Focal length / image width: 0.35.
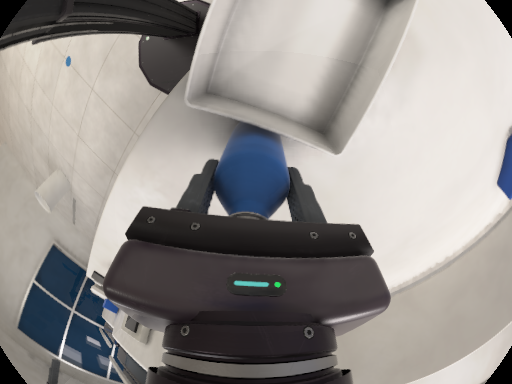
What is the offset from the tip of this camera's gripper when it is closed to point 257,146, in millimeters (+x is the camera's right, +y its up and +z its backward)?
(5, 16, 32)

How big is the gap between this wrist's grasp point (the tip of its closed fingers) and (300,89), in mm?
111

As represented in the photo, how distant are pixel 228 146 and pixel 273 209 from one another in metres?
0.068

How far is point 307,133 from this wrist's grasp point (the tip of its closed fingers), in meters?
0.075

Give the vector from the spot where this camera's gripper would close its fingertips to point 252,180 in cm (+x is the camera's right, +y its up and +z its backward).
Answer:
(0.1, -1.0, 4.8)

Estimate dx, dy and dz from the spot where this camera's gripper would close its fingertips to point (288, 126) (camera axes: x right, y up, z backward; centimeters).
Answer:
(3.6, 4.9, -1.0)

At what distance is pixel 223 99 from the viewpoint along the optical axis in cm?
17.6

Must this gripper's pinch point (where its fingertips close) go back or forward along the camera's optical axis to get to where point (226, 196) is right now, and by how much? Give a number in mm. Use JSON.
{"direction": "back", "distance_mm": 44}

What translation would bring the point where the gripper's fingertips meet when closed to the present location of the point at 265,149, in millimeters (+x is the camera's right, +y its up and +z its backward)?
(10, 13, 33)

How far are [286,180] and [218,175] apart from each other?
0.050 m

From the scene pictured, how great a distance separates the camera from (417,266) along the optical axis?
490 millimetres

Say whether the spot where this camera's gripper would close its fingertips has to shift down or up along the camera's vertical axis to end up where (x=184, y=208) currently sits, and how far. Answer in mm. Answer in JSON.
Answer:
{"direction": "down", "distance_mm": 27}

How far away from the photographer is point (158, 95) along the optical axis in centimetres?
96.9

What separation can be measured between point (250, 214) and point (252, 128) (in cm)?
9.8

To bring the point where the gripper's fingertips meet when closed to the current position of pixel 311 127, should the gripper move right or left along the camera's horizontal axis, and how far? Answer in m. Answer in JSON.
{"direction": "right", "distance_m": 0.071}

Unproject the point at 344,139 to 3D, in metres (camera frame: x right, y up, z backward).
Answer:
(0.088, 0.052, -0.159)

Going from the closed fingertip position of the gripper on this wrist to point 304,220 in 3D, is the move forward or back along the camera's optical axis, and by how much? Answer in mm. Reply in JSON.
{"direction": "back", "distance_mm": 60}

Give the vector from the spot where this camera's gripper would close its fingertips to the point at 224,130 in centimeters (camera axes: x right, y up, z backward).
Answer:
(-3.6, 6.0, -5.3)

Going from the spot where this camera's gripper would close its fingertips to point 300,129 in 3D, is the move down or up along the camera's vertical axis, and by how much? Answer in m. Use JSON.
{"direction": "up", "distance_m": 0.049}

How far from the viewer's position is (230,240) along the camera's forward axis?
0.067 meters
